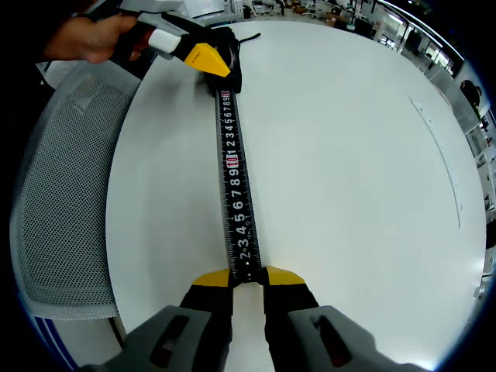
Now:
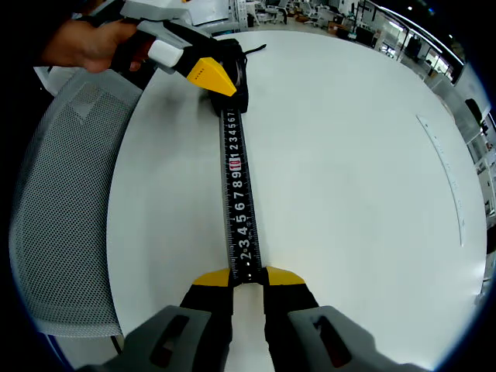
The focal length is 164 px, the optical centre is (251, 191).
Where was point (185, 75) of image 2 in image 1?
[183, 59]
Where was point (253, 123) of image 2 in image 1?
[249, 108]
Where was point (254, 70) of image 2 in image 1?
[250, 57]
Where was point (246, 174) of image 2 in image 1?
[241, 152]
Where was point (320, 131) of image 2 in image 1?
[314, 113]
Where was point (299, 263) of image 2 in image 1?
[294, 240]
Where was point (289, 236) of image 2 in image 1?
[284, 212]
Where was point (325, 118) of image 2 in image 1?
[320, 102]
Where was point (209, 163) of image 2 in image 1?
[206, 144]
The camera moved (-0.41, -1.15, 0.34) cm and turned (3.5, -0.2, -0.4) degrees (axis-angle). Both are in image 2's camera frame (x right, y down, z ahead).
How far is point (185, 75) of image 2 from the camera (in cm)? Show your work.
In image 1: (183, 59)
Lens distortion: too large to triangulate
Depth ≈ 11.9 cm
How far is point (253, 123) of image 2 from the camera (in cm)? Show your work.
In image 1: (249, 108)
Lens distortion: too large to triangulate
Depth ≈ 17.7 cm
